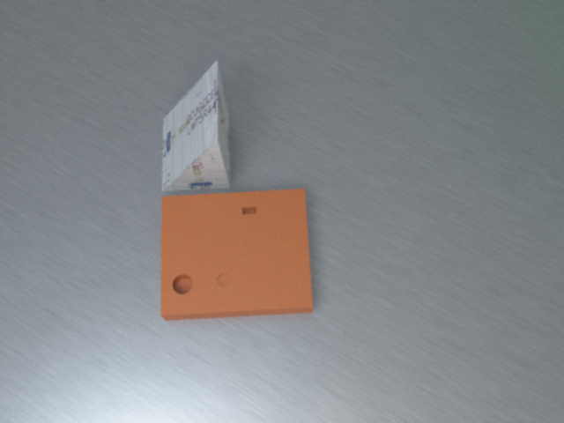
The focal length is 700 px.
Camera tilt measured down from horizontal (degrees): 70
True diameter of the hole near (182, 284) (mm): 25
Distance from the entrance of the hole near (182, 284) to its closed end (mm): 19
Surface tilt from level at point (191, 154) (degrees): 57
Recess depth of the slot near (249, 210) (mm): 11
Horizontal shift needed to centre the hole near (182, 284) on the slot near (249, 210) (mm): 124
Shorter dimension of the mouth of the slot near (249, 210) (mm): 9
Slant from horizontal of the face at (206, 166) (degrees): 90
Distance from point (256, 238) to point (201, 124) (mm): 155
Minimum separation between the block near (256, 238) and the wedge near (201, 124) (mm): 19
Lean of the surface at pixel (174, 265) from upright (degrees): 90
